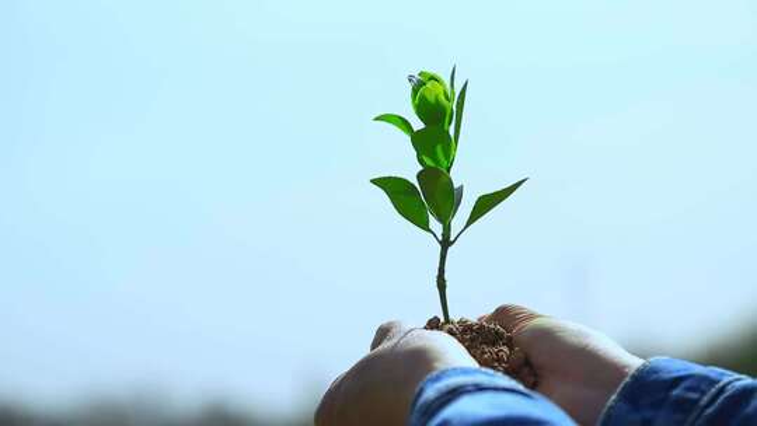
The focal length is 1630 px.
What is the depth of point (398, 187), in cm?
103.6
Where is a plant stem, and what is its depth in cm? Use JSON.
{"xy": [440, 272], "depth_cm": 104.3}
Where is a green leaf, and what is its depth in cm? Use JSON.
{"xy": [489, 202], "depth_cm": 103.6}
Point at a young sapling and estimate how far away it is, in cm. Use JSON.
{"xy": [447, 205], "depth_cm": 103.1}
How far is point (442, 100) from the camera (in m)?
1.06
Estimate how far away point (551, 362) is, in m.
0.95
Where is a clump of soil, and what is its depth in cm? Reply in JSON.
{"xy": [489, 348], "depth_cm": 98.8}
